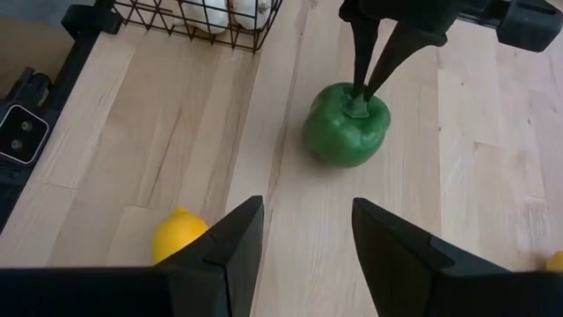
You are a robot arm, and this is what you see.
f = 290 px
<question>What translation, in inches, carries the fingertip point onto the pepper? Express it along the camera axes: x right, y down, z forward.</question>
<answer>(1.7, -1.7, 5.5)</answer>
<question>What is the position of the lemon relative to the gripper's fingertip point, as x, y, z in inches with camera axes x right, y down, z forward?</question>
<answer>(-3.7, 1.7, 4.6)</answer>
